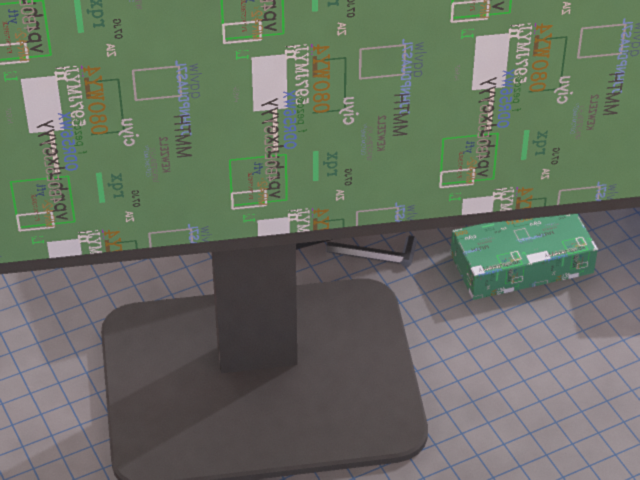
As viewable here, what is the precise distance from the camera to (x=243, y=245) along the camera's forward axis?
112.6 cm

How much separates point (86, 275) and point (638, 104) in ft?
1.487

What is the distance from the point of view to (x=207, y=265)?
4.322 ft

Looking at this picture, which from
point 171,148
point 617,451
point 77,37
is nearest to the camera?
point 77,37

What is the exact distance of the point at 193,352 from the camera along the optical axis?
1242mm

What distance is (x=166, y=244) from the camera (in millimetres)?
1115

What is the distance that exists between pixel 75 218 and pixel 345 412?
248 millimetres

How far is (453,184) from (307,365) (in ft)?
0.650

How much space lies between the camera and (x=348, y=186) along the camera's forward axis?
3.614ft

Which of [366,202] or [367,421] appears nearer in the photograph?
[366,202]

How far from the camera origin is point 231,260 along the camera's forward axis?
114.8 centimetres

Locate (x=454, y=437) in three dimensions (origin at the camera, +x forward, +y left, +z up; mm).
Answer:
(1201, -94, -138)

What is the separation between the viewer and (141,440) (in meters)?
1.186

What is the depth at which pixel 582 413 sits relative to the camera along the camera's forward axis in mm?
1216

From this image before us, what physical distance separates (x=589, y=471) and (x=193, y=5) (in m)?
0.436

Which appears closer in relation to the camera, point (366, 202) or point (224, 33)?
point (224, 33)

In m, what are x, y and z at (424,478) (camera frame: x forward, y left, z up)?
(1.176, -0.071, -0.163)

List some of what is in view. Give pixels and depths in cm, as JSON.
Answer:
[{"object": "box", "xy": [522, 253], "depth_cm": 128.8}]
